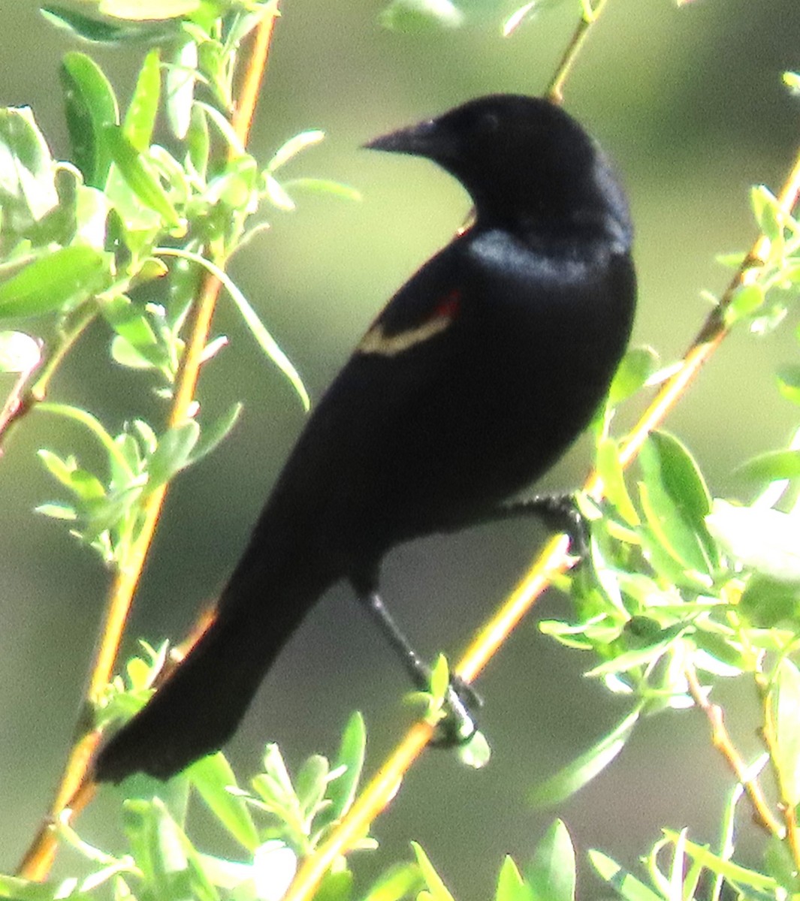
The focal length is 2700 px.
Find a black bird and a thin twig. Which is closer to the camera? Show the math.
Black bird: pixel (425, 402), depth ~ 78.8 cm
Thin twig: pixel (150, 515), depth ~ 56.3 cm
Compare the depths: 56.3 < 78.8
Closer: thin twig
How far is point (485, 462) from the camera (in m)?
0.78
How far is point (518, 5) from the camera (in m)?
0.55
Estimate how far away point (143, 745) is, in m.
0.64
